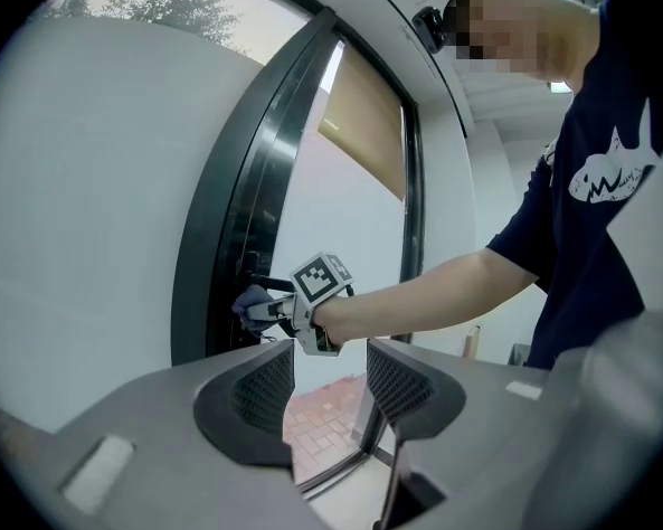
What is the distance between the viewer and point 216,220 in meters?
0.25

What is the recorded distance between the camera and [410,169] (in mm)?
859

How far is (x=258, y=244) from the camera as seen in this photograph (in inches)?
13.26

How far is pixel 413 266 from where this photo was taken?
85.2cm

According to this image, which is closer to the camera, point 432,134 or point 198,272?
point 198,272

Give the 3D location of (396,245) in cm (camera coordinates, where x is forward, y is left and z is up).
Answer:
(77.0, -30.7, 9.3)

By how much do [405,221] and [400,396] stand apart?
898mm

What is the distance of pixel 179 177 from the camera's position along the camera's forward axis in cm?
20.8

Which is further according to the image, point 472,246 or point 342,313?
point 472,246

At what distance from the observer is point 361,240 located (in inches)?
23.58

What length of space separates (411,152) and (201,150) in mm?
1089

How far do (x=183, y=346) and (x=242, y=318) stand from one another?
12.0 cm

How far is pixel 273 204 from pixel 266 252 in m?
0.11

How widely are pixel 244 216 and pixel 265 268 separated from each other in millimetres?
122

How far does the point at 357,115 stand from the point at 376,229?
469 mm

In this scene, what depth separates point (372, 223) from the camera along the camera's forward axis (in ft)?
2.09

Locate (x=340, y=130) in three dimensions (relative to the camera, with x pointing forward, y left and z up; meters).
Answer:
(0.483, -0.033, 0.458)

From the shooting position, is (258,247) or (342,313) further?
(258,247)

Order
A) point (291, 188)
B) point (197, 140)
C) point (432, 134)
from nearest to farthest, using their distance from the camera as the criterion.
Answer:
point (197, 140) → point (291, 188) → point (432, 134)

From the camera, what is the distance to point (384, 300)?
0.24m

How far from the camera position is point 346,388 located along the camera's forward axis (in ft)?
1.97

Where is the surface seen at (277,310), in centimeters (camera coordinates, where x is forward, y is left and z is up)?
(27.9, 9.3, -7.9)

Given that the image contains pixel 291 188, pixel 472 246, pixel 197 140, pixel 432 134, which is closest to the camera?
pixel 197 140
